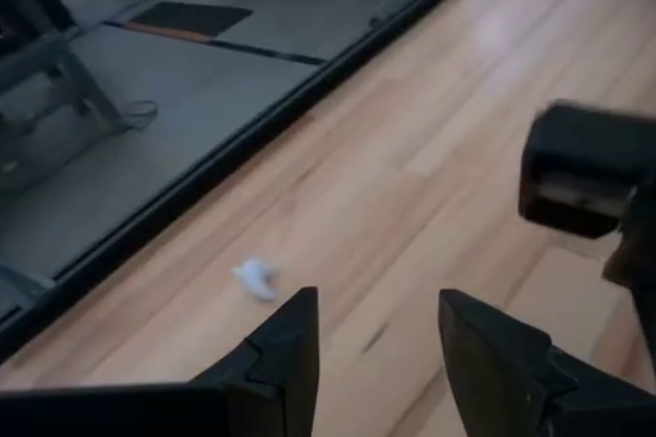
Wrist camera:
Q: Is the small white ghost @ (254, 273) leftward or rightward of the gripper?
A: left
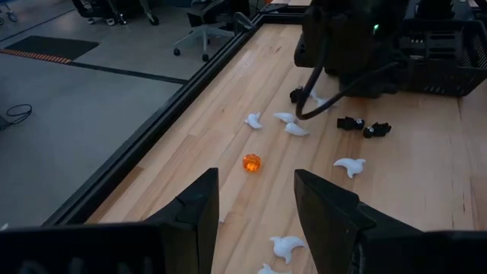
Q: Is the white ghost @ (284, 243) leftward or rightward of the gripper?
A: right
